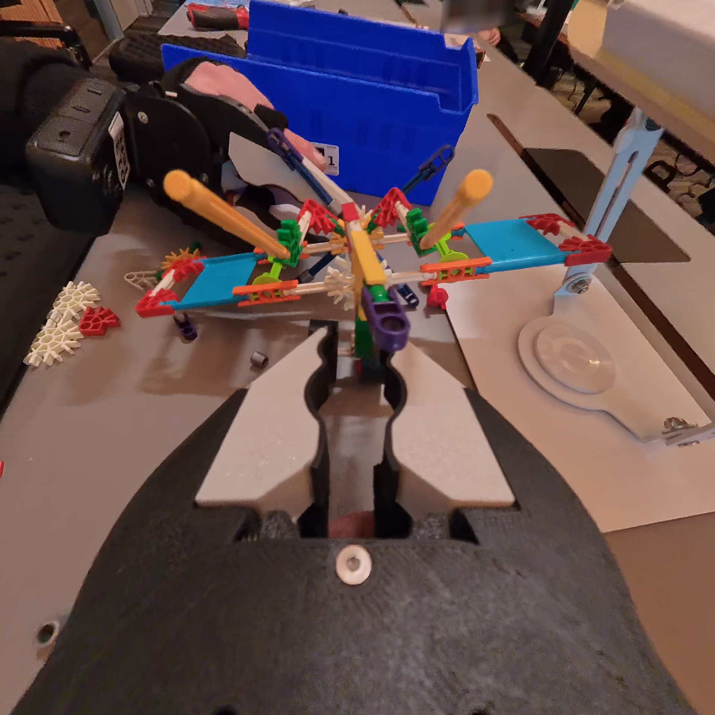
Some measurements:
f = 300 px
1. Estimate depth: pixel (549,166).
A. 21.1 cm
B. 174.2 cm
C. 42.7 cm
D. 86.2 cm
C
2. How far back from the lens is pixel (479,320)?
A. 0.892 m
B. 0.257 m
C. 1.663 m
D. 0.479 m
B
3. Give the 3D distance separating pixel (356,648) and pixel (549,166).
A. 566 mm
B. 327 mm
A
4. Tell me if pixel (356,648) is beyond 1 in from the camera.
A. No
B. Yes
B
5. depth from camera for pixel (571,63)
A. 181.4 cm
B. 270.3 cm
A
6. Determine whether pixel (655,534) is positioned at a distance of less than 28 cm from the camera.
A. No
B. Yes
B
